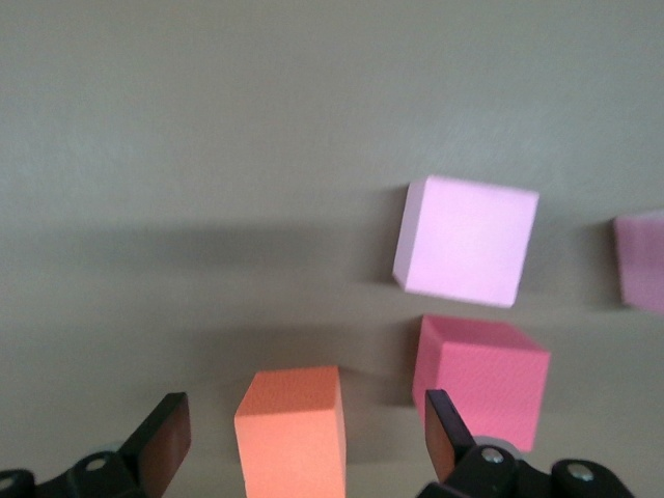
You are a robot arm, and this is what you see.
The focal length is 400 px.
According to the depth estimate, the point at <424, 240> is 211 mm from the camera.
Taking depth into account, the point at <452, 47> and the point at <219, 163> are 169 mm apart.
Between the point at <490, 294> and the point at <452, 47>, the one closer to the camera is the point at <490, 294>.
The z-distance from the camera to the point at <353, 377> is 285 mm.
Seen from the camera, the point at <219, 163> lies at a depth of 270 mm.
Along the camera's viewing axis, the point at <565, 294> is 271 mm out.
